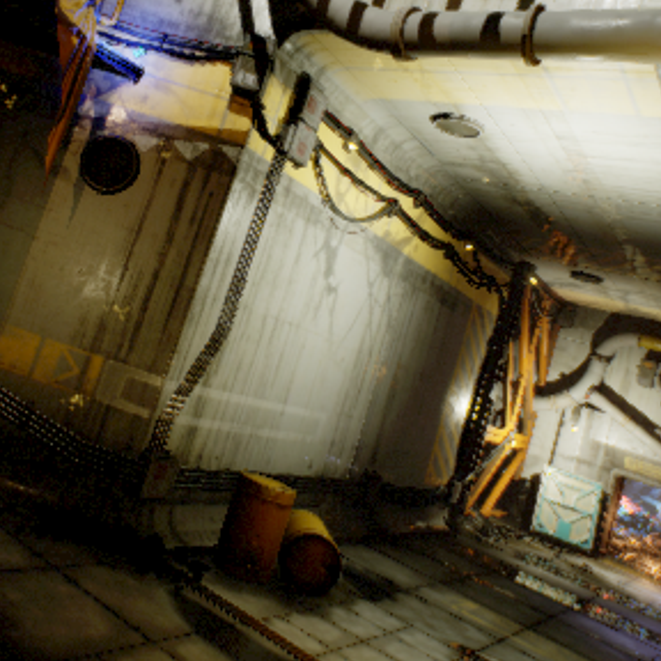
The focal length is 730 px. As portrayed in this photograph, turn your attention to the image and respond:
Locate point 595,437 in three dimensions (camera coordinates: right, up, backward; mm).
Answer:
(7764, -2918, -24271)

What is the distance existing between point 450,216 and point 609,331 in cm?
1082

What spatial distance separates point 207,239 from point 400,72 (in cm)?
369

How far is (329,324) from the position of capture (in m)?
12.9

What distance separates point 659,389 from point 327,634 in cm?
1712

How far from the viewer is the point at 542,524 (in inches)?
929

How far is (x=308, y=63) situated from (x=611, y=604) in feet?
43.8

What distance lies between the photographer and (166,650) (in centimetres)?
719

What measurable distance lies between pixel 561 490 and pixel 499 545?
482cm

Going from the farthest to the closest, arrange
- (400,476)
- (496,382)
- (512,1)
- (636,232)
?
(496,382) > (400,476) > (636,232) > (512,1)

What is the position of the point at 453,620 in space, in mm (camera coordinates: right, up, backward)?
(1652, -4033, -11789)

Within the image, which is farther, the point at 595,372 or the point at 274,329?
the point at 595,372

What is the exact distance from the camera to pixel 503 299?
1994 centimetres

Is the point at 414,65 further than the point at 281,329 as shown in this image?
No

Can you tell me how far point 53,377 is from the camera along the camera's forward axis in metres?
9.51

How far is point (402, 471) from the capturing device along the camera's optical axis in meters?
17.1

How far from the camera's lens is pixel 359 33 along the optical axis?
8.41 meters

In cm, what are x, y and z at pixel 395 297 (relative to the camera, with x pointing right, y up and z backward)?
(120, 76, -1480)

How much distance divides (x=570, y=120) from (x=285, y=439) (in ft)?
21.7

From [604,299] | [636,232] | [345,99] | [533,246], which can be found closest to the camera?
[345,99]

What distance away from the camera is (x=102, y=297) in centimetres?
957

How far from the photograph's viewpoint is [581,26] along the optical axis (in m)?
7.17
